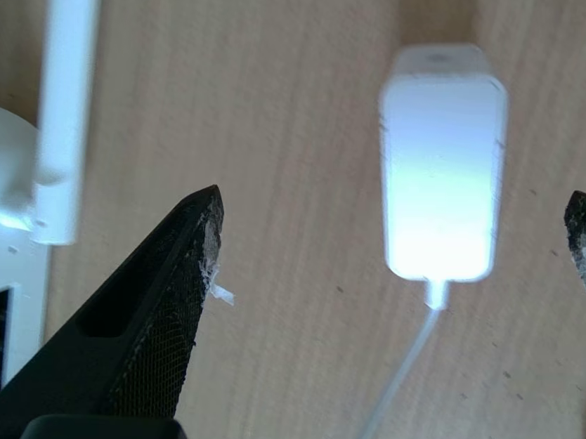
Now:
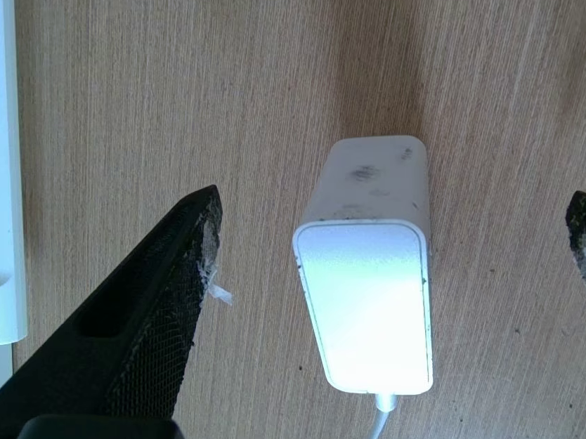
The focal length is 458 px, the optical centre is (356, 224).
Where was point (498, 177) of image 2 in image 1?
[544, 101]
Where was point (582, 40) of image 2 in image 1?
out of view
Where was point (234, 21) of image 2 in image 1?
out of view
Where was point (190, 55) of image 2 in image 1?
out of view
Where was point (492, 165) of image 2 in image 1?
[540, 90]
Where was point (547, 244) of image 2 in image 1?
out of view
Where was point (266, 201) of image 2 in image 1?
[321, 119]
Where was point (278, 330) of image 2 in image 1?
[321, 249]
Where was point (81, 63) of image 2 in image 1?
out of view
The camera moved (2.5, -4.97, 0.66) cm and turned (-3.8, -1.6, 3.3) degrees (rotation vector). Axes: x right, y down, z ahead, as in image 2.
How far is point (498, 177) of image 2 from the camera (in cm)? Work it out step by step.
Same point in image 1: (544, 101)
Lens distortion: small
Corrected for the turn = (544, 101) rotated by (3.8, 1.6, -3.3) degrees = (555, 55)
Disparity in y = 55 - 177 = -122 px
Pixels from centre = 55 - 224 = -169 px
Depth = (focal length × move down - pixels from centre × move ahead) / disparity = (458 × (-4.97) - (-169) × 0.66) / (-122) = (-2276.26 - (-111.54)) / (-122) = -2164.72 / (-122) = 17.7 cm
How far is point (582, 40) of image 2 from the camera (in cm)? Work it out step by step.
Same point in image 1: out of view, so can't triangulate
Depth by eye ≈ 16.1 cm
